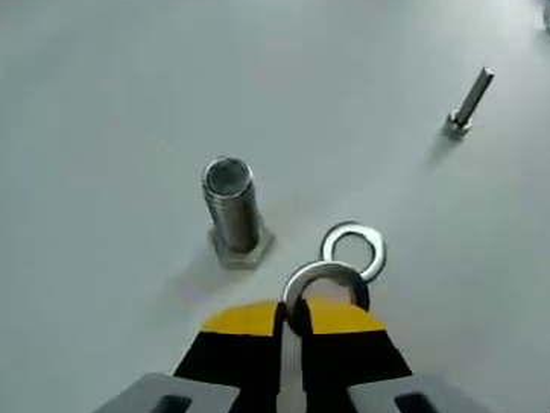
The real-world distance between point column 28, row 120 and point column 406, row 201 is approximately 30.3 cm.
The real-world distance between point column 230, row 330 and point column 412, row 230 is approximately 12.9 cm.
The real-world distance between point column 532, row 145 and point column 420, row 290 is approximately 17.5 cm.
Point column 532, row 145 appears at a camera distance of 20.6 cm.
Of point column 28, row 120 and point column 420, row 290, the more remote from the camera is point column 28, row 120.
